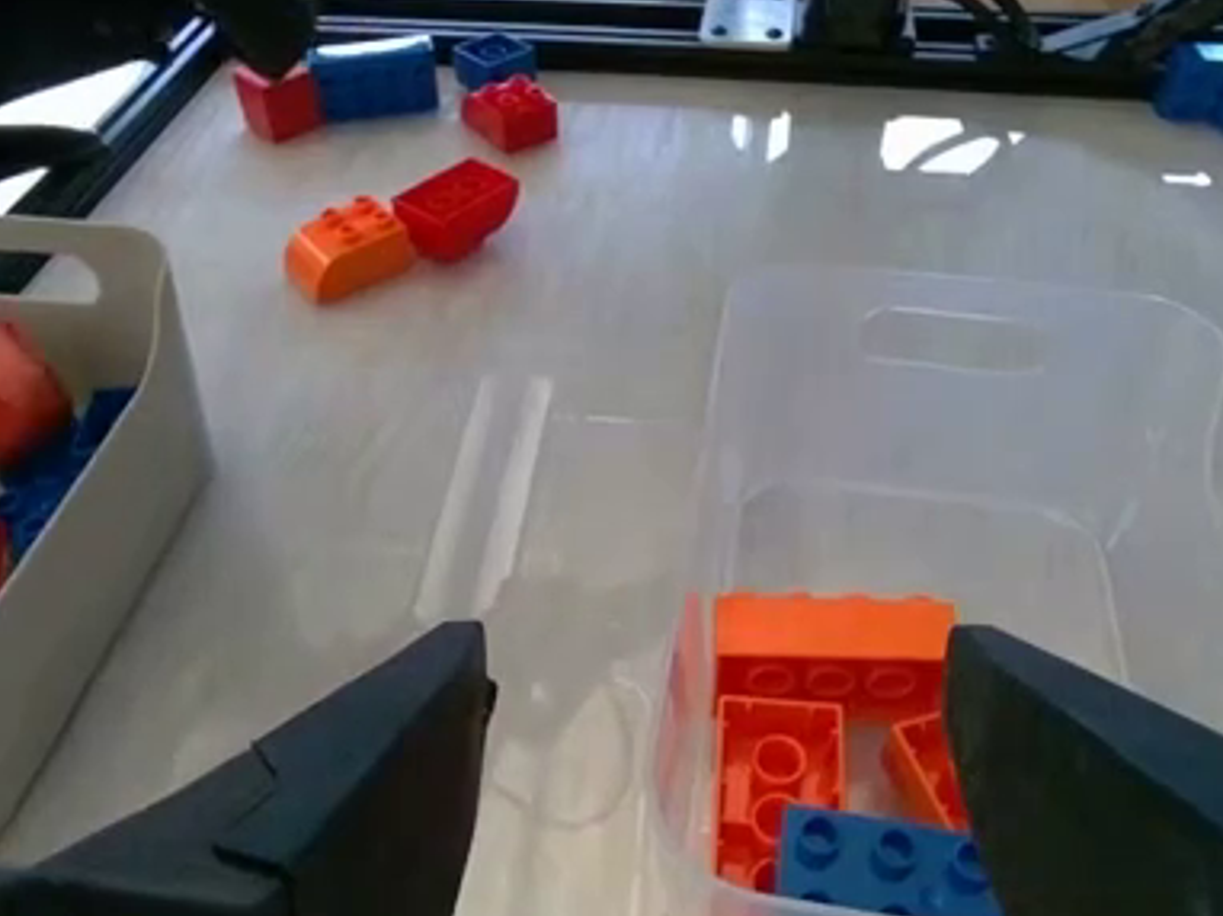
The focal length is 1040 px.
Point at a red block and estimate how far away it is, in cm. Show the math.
Position in the image: (459, 203)
Edge pixels: (411, 239), (507, 175)
Size in pixels = √((507 − 411)² + (239 − 175)²) = 115 px
True size ≈ 5.2 cm
Depth = focal length × true size ÷ size in pixels = 1040 × 5.2 ÷ 115 = 47.0 cm
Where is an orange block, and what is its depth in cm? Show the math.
Position in the image: (350, 248)
Edge pixels: (288, 274), (402, 225)
Size in pixels = √((402 − 288)² + (274 − 225)²) = 124 px
True size ≈ 5.3 cm
Depth = focal length × true size ÷ size in pixels = 1040 × 5.3 ÷ 124 = 44.5 cm
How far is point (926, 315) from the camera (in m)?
0.311
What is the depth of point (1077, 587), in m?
0.327
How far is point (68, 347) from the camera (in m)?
0.360
